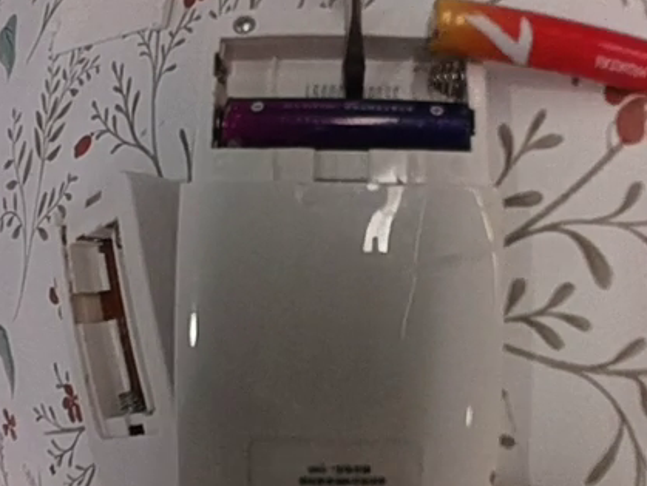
Report the depth value at the red-orange battery @ <550, 42>. Report lengths in m. Answer in a sentence.
Relative to the camera, the red-orange battery @ <550, 42> sits at a depth of 0.080 m.
Pick the nearer of the point at <128, 3> and the white remote @ <335, 389>. Answer in a sentence.
The nearer to the camera, of the point at <128, 3> and the white remote @ <335, 389>, is the white remote @ <335, 389>.
Looking at this photo, what's the depth of the point at <150, 255> (m)? Answer in a sentence.
In camera coordinates, the point at <150, 255> has a depth of 0.115 m.
Let me know the depth of the point at <533, 420>. Report lengths in m. Answer in a sentence.
The distance between the lens and the point at <533, 420> is 0.092 m.
